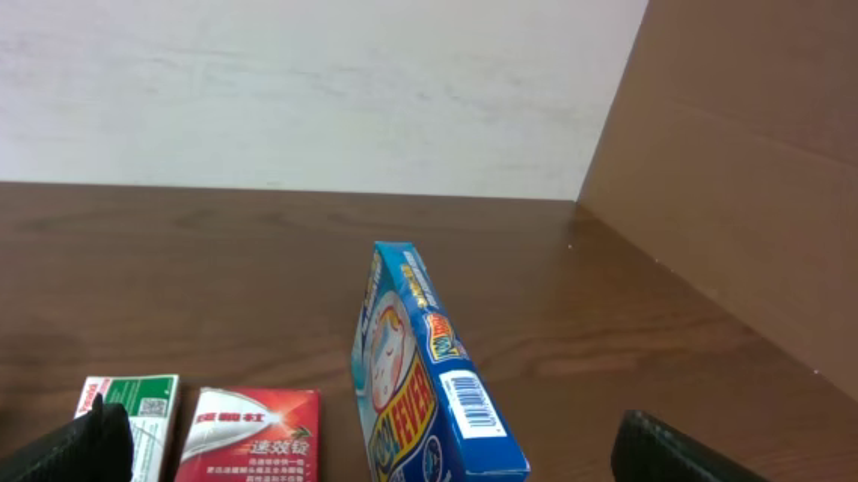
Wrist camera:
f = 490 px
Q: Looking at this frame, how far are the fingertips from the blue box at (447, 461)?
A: About 11 cm.
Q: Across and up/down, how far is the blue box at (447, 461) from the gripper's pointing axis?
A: Right 3 cm, down 8 cm.
